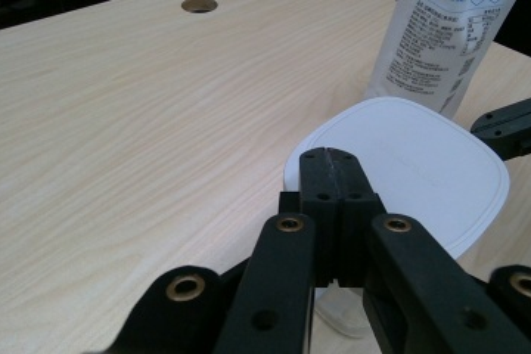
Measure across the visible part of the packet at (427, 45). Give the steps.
Real size ≈ 7.6 cm
Opposite edges: (388, 31), (478, 63)
Apparent size = √((478 - 388)² + (63 - 31)²) = 96 px
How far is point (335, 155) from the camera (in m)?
0.11
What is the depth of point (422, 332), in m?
0.05
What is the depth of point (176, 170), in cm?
25.7
